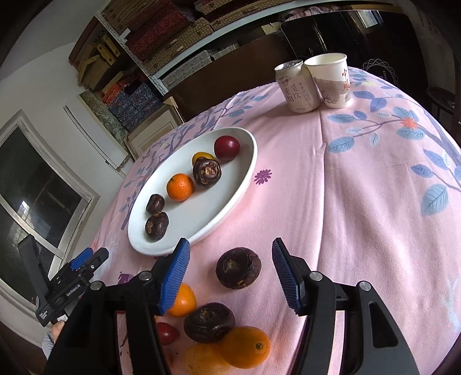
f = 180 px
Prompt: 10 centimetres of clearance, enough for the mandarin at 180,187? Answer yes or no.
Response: Yes

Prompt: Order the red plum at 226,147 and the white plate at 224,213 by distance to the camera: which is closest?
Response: white plate

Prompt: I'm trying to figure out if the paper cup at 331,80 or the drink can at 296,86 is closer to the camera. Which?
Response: paper cup

